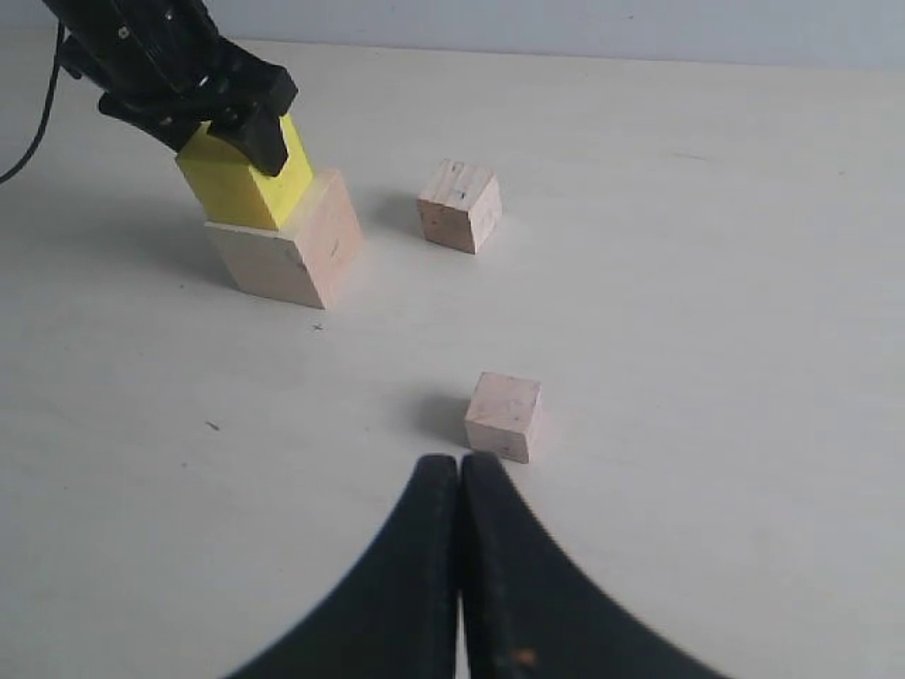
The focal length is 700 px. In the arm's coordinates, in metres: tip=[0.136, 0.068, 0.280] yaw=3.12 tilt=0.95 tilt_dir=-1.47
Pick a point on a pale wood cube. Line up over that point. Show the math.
Pale wood cube: at (460, 205)
Going straight down, the gripper lands: below the picture
Error right in the picture ≈ -0.035 m
Error up in the picture ≈ 0.327 m
Picture right, in the arm's axes = (cos(yaw), sin(yaw)) = (cos(3.12), sin(3.12)) = (-1.000, 0.022)
Picture up, in the arm's axes = (-sin(yaw), cos(yaw)) = (-0.022, -1.000)
Move = error right × picture right + error up × picture up = -0.035 × (-1.000, 0.022) + 0.327 × (-0.022, -1.000) = (0.028, -0.328) m
Goal = tip + move = (0.136, 0.068) + (0.028, -0.328) = (0.164, -0.260) m
Distance to move = √(0.028² + (-0.328)²) = 0.329 m
Lined up before the move (within 0.02 m)? 0.329 ≥ 0.02, so no
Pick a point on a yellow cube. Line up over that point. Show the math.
Yellow cube: at (241, 197)
Going straight down, the gripper lands: below the picture
Error right in the picture ≈ -0.182 m
Error up in the picture ≈ 0.297 m
Picture right, in the arm's axes = (cos(yaw), sin(yaw)) = (cos(3.12), sin(3.12)) = (-1.000, 0.022)
Picture up, in the arm's axes = (-sin(yaw), cos(yaw)) = (-0.022, -1.000)
Move = error right × picture right + error up × picture up = -0.182 × (-1.000, 0.022) + 0.297 × (-0.022, -1.000) = (0.175, -0.301) m
Goal = tip + move = (0.136, 0.068) + (0.175, -0.301) = (0.311, -0.233) m
Distance to move = √(0.175² + (-0.301)²) = 0.348 m
Lined up before the move (within 0.02 m)? 0.348 ≥ 0.02, so no
